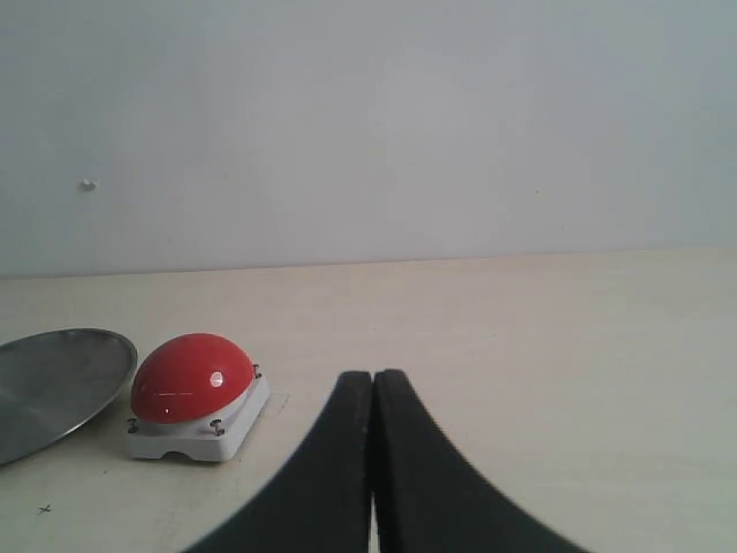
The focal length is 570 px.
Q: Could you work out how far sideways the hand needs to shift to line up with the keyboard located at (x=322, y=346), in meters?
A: not in this picture
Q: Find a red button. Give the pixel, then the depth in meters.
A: (x=192, y=376), 0.413 m
